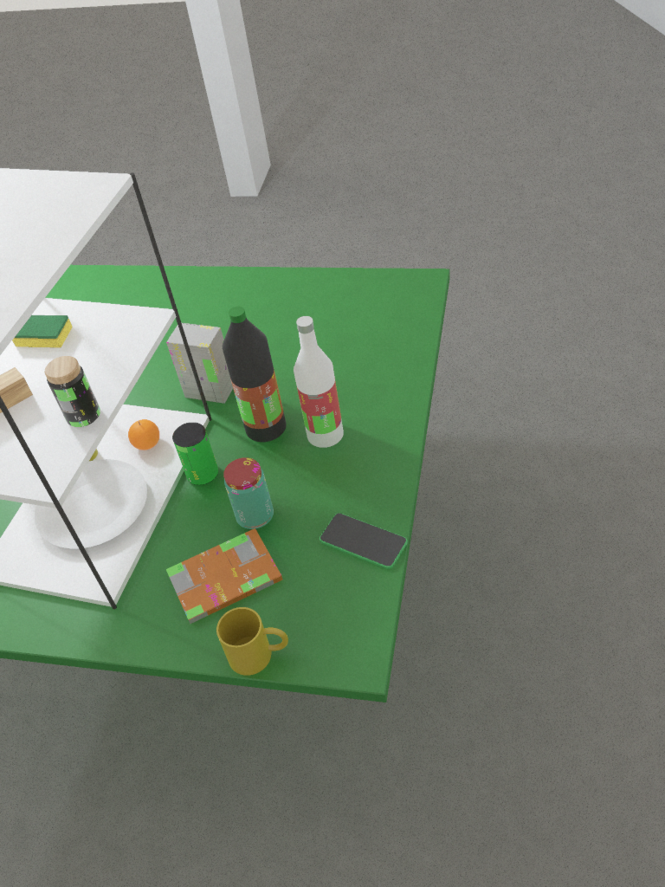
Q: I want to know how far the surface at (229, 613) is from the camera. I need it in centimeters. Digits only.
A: 144
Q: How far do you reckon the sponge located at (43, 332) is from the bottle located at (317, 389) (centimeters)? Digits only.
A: 52
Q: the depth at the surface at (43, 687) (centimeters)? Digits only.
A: 225
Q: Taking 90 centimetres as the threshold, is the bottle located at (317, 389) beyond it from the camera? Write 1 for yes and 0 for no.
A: 1
